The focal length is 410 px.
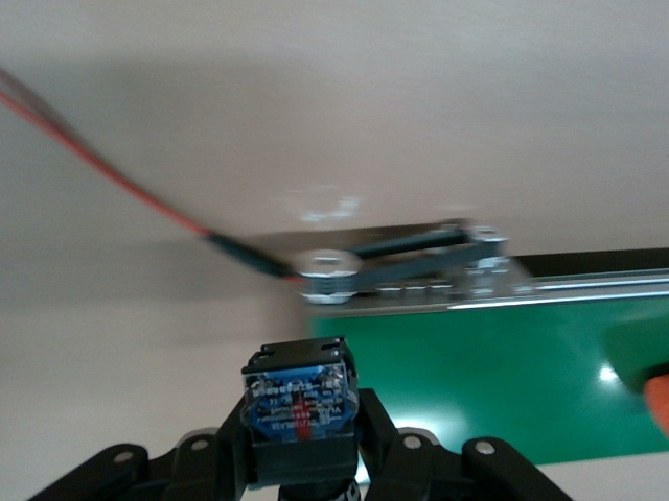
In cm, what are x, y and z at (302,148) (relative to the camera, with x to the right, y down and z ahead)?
(-2.1, -6.3, 24.0)

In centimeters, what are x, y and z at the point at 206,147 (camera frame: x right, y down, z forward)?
(-7.6, -6.2, 23.4)

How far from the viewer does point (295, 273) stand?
27.8 centimetres

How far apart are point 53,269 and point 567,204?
345 millimetres

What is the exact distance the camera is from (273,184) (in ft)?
0.815

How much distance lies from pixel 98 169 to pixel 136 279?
7.5 centimetres

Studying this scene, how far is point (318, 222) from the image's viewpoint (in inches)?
10.39

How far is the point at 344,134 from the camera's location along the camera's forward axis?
0.239 metres

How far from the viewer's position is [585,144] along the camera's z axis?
259 mm

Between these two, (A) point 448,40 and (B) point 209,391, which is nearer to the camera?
(A) point 448,40

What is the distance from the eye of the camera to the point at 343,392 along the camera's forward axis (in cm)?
12.4

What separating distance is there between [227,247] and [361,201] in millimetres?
92

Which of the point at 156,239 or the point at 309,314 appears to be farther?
the point at 156,239

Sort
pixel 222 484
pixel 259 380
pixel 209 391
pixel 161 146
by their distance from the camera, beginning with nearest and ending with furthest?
pixel 222 484, pixel 259 380, pixel 161 146, pixel 209 391

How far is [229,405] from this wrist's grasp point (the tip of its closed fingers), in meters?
0.196

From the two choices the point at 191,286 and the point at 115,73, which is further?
the point at 191,286

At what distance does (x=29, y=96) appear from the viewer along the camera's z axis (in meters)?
0.212

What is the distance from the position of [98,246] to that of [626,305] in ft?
1.064

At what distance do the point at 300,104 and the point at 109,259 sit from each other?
15.7cm

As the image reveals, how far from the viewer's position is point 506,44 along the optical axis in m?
0.225

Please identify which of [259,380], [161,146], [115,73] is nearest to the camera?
[259,380]

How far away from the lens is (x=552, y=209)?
278 mm

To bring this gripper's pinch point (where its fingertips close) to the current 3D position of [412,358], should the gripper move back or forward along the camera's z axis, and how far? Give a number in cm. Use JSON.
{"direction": "forward", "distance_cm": 7.2}

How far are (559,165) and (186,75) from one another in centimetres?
23.5

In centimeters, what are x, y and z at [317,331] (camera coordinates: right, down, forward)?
(-1.1, 4.2, 22.2)

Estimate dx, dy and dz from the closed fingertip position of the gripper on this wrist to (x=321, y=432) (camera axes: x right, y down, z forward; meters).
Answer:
(0.005, -0.008, -0.041)

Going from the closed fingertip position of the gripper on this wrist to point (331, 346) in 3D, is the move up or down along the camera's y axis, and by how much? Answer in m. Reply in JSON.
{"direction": "up", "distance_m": 0.030}
